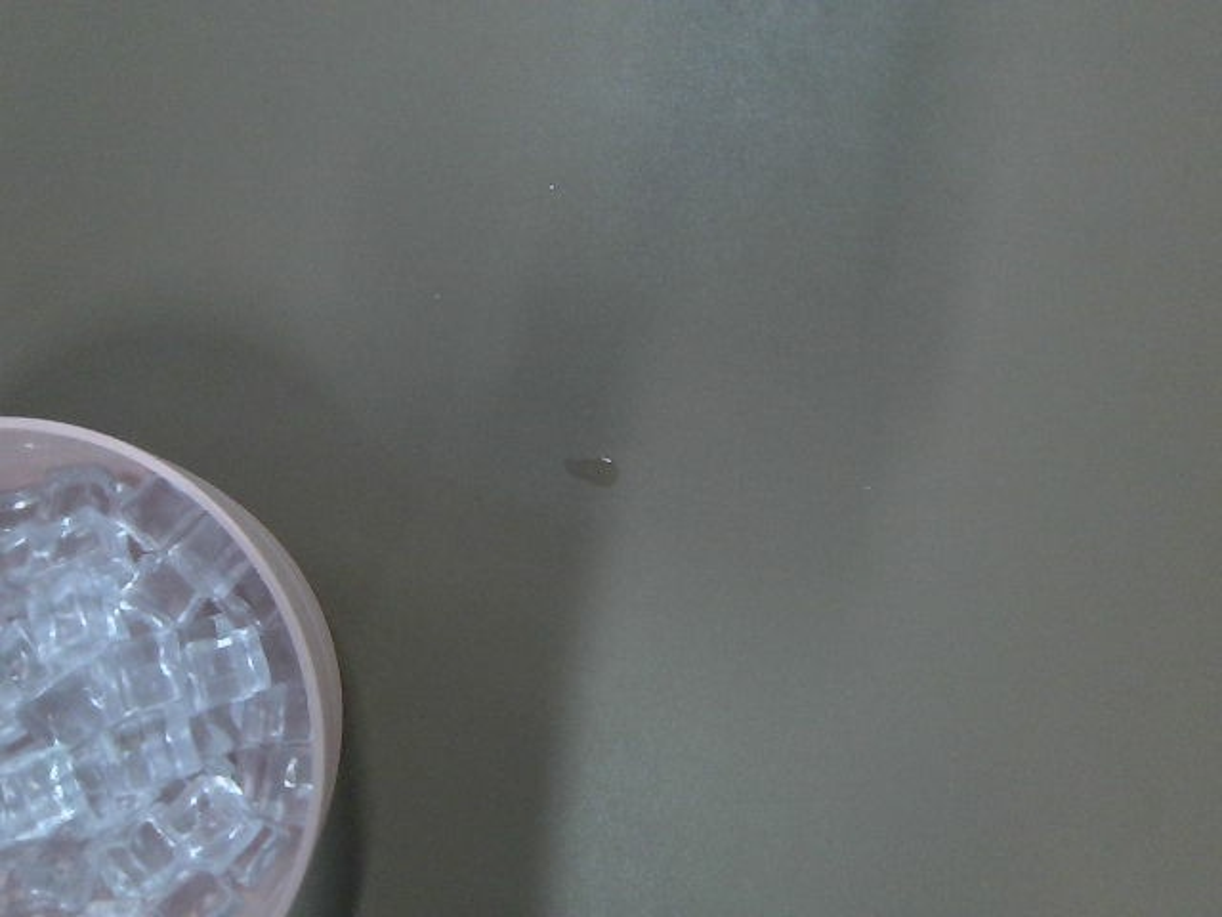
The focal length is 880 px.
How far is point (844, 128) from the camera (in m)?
0.359
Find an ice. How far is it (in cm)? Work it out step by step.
Position in the image: (155, 511)
Edge pixels: (133, 487), (179, 536)
Span in pixels = sqrt((179 - 133)**2 + (536 - 487)**2) = 67 px
True span ~ 2.3 cm
Distance = focal length * true span / span in pixels = 880 * 2.3 / 67 = 30.2 cm
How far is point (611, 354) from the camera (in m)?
0.359
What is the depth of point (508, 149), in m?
0.362
